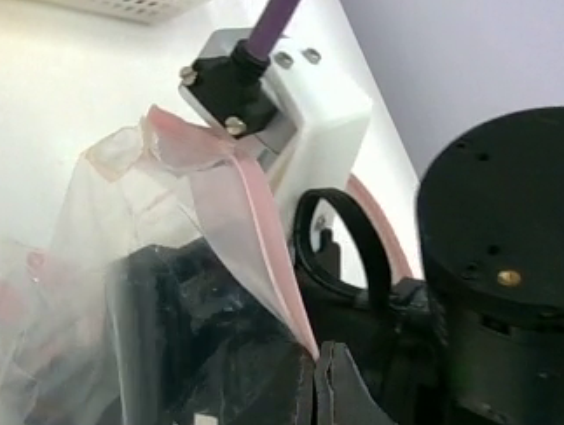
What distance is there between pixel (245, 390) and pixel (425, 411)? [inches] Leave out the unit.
2.0
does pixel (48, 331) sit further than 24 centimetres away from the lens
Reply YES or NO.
YES
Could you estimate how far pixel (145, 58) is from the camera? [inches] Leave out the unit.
20.4
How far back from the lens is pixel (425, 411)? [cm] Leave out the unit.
18.4
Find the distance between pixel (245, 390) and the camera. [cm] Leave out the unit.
17.2
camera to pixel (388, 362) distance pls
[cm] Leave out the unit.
19.0
